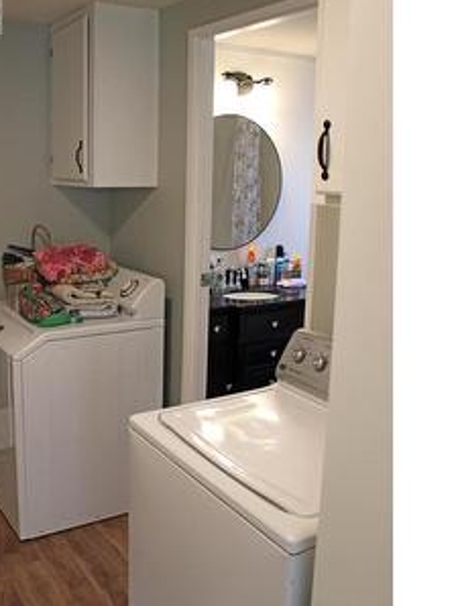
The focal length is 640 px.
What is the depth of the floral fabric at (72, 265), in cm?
298.6
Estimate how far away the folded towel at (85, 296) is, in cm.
283.7
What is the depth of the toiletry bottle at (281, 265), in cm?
403.3
